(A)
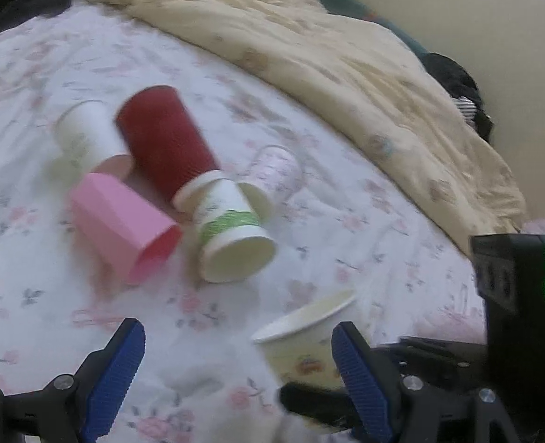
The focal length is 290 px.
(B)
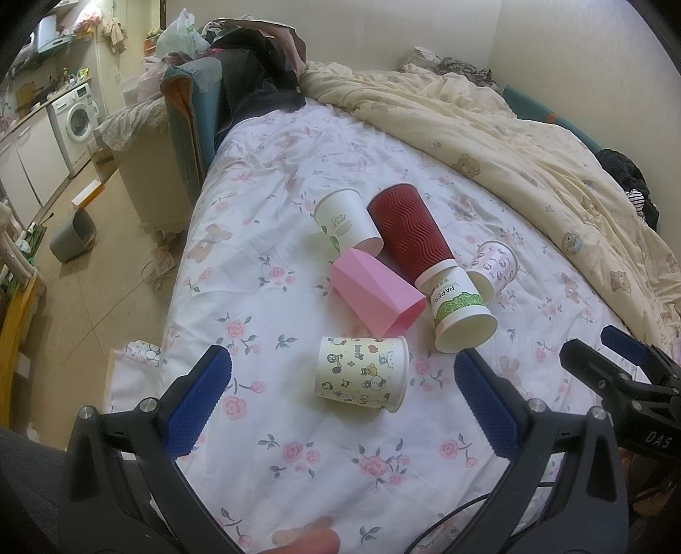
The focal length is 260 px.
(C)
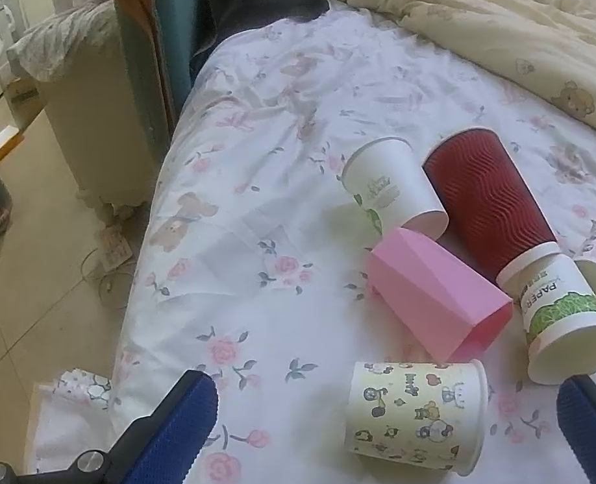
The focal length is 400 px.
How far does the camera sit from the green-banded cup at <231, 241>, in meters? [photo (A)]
0.228
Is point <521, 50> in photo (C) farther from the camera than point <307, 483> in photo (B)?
yes
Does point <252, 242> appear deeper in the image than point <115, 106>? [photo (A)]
no
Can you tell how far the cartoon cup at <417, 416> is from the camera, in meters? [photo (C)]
0.179
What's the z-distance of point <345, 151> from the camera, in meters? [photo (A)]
0.494
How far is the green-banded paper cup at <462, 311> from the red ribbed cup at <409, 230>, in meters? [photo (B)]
0.120
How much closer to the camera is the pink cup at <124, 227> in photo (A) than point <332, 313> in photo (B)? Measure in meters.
0.091
